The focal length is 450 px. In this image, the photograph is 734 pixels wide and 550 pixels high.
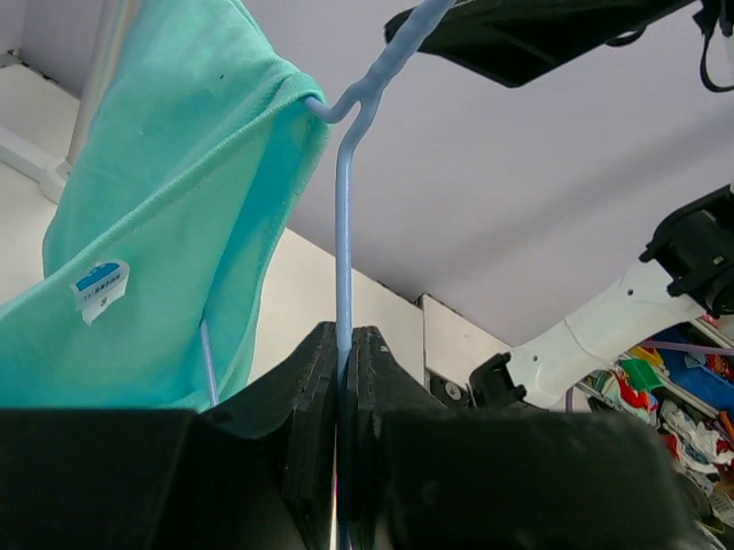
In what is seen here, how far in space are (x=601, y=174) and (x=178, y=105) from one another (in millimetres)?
671

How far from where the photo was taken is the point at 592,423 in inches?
1.31

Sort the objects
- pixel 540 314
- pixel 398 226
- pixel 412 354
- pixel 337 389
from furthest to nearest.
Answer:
pixel 540 314 → pixel 398 226 → pixel 412 354 → pixel 337 389

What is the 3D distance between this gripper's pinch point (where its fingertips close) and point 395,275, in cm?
67.5

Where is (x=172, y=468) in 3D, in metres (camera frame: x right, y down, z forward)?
(-0.016, 0.016, 0.038)

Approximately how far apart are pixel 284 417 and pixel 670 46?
0.722 meters

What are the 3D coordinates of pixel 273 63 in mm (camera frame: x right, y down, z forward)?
(-32, -78, 159)

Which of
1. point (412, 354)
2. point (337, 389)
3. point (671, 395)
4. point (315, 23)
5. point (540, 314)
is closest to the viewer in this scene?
point (337, 389)

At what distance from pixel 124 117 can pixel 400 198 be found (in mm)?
574

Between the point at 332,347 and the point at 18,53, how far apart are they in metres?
0.802

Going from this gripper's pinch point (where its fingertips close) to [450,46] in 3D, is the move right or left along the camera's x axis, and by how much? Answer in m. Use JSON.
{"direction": "right", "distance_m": 0.043}

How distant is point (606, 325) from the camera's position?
458mm

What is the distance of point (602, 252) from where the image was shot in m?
0.755

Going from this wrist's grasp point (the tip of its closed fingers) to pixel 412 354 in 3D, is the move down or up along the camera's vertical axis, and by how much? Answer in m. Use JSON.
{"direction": "down", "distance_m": 0.094}

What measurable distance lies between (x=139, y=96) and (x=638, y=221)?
0.756 metres

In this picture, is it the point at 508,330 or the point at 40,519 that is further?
the point at 508,330

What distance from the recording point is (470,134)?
2.170 ft

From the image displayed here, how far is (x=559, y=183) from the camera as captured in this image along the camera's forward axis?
692 millimetres

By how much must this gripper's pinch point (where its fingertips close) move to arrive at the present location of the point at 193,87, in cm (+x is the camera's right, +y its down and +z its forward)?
(-6.1, -9.3, 2.6)

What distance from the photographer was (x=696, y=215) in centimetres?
41.6

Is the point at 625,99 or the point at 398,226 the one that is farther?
the point at 398,226

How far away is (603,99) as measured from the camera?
61.5 centimetres

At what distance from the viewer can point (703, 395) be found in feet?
7.280

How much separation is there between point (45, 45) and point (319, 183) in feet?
1.444

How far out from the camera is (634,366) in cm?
204.6

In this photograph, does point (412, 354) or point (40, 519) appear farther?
point (412, 354)

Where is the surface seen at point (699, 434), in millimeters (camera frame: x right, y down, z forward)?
(1711, 778, 2251)
